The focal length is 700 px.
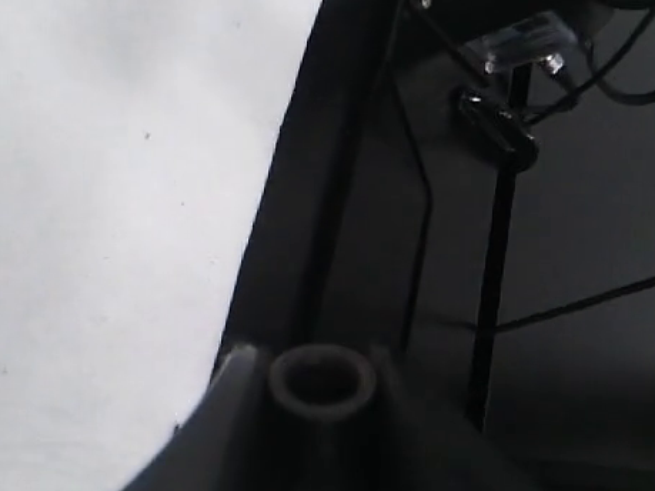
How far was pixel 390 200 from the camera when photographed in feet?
1.265

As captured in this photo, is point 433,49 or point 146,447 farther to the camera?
point 433,49

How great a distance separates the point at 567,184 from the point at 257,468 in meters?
0.453

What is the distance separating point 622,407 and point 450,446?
479 millimetres

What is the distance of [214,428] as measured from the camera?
0.295 feet

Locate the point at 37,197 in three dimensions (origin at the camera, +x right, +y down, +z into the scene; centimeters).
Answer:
(-10.9, -1.8, 26.4)

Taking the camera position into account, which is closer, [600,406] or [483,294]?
[483,294]

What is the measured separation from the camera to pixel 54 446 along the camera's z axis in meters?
0.262

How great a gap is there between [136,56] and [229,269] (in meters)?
0.103

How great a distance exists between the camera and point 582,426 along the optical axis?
1.556 feet

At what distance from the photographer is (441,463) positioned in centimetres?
8.2

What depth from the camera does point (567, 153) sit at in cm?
51.2

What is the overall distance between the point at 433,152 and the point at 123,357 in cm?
21.8

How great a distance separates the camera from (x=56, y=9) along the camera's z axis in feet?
0.902

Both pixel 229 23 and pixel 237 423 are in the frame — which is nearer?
pixel 237 423

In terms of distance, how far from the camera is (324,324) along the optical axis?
0.344 m

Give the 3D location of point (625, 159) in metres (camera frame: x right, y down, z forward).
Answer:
(0.241, -0.070, 0.577)

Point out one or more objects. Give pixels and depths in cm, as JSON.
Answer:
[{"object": "white cloth", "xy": [42, 183], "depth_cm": 26.5}, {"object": "black sleeve", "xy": [318, 470], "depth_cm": 10.4}]
